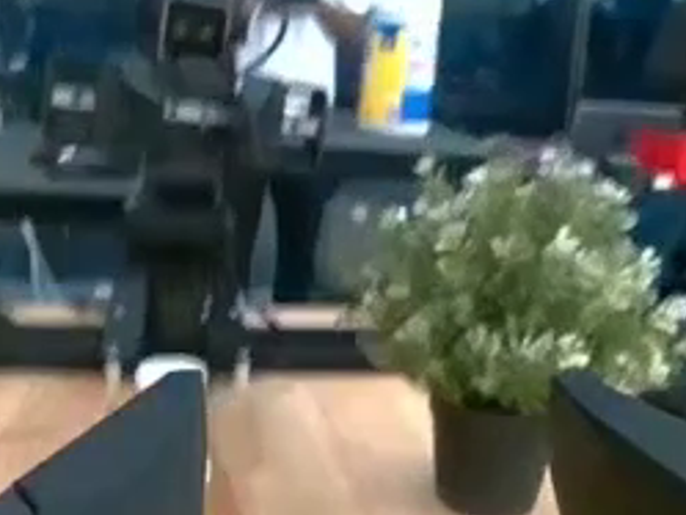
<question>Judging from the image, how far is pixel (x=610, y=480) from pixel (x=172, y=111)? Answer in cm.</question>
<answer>Around 51.2 cm, point to point.</answer>
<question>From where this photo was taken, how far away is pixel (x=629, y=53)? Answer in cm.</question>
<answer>Close to 348.6 cm.</answer>
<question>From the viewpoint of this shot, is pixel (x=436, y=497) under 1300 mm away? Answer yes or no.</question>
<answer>yes</answer>
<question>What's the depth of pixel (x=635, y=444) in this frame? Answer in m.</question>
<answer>Looks like 0.085 m.</answer>
